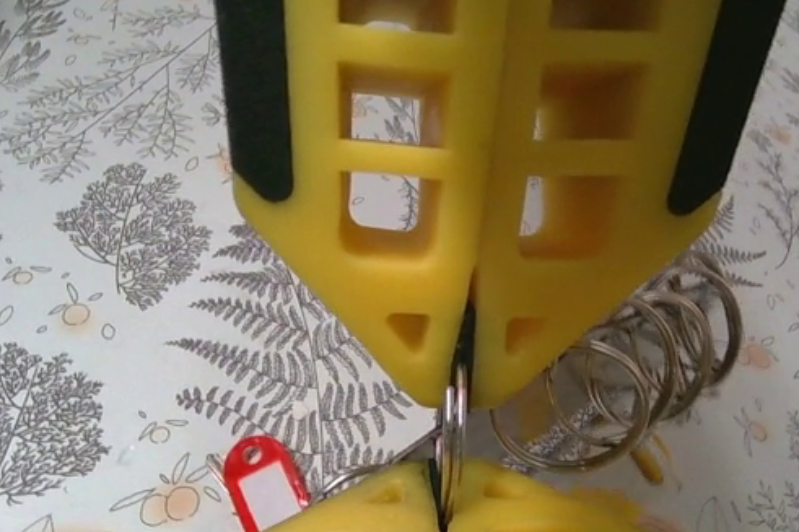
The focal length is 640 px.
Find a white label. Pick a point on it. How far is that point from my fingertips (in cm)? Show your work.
Where the fingertips would meet: pixel (440, 493), depth: about 9.3 cm
White label: pixel (257, 480), depth: about 20.9 cm
Ahead = object depth - fingertip depth = 20.9 - 9.3 = 11.6 cm
Right of the fingertips: about -5.9 cm
Down from the fingertips: about 4.0 cm
Straight-line distance = sqrt(ahead^2 + right^2 + down^2) = sqrt(11.6^2 + (-5.9)^2 + 4.0^2) = 13.6 cm
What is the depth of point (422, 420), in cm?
24.0
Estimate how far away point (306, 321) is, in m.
0.25
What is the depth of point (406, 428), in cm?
23.6
